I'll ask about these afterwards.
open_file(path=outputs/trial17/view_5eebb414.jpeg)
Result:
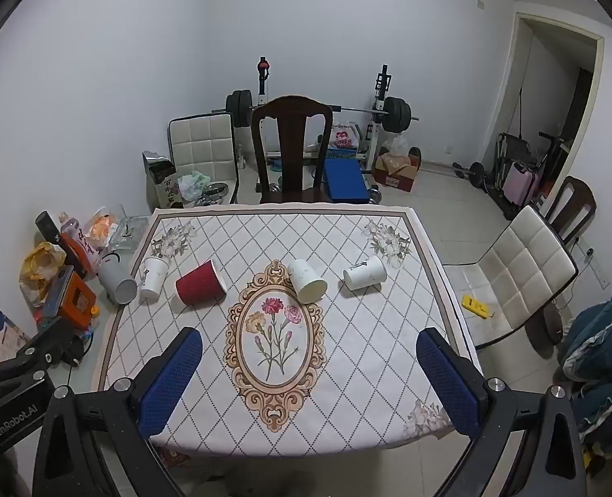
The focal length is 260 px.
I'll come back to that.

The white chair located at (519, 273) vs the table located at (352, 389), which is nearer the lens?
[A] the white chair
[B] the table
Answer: B
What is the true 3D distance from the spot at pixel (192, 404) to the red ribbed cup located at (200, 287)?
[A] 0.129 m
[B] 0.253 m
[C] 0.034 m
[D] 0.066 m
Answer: B
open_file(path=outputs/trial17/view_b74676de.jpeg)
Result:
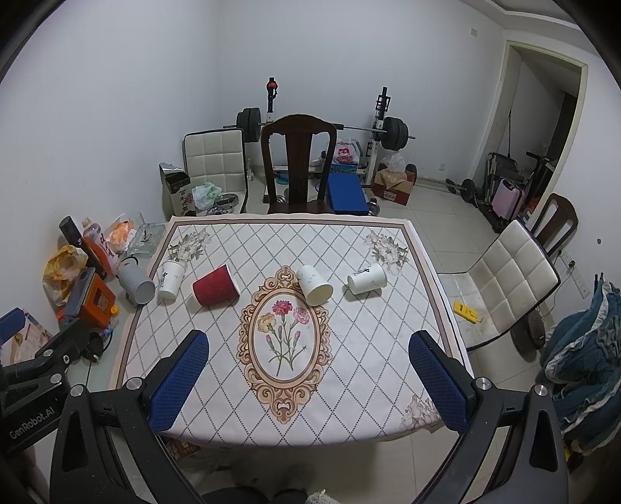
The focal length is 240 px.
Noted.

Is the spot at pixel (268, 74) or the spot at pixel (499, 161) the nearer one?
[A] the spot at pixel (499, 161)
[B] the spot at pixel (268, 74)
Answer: B
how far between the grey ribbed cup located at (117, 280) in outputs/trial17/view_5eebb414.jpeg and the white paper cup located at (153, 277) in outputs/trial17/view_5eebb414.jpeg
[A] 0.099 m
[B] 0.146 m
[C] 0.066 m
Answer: A
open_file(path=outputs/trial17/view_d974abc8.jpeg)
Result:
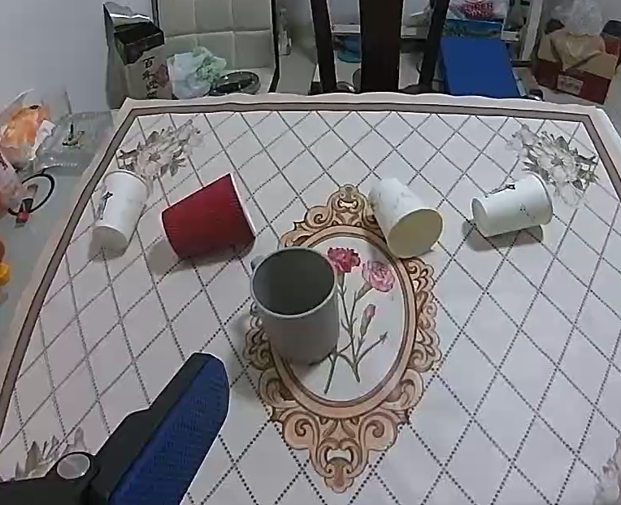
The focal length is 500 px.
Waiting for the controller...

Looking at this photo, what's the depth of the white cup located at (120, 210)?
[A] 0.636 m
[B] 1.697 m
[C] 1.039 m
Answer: A
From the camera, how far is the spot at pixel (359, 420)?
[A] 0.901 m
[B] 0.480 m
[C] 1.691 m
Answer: B
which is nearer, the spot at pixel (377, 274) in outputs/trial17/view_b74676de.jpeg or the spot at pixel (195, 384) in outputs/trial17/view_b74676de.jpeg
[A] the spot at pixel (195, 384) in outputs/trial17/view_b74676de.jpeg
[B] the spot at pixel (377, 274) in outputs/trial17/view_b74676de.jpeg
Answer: A
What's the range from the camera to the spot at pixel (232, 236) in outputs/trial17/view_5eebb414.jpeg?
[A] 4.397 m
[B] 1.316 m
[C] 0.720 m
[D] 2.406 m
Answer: C
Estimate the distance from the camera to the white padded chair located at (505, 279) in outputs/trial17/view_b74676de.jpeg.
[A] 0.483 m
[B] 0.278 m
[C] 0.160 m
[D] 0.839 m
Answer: D
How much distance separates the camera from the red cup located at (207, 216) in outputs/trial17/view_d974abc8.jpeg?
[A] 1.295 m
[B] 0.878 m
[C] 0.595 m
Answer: C
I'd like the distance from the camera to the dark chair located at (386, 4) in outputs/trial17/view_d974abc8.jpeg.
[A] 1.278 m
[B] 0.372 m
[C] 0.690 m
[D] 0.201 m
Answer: A
